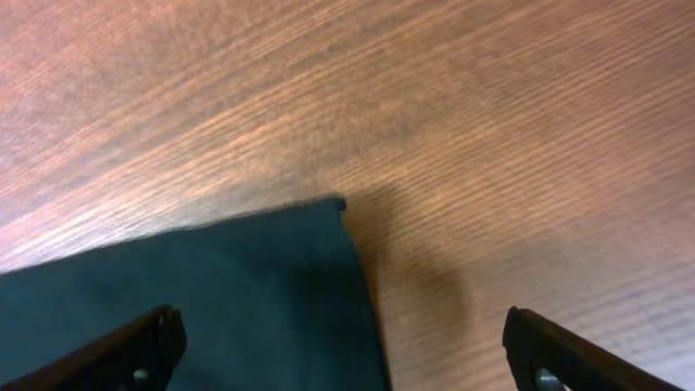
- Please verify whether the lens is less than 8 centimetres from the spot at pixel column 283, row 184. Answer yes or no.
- No
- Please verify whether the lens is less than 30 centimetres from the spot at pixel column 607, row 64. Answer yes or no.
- Yes
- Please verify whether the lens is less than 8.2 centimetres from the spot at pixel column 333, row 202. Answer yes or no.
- No
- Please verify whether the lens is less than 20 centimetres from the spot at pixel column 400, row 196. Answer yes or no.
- Yes
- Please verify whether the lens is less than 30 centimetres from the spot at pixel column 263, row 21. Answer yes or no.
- Yes
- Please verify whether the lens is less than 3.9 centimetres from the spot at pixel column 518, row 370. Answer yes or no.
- No
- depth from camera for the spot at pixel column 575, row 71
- 12.0 centimetres
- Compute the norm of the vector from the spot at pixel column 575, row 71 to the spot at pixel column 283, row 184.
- 11.0 centimetres
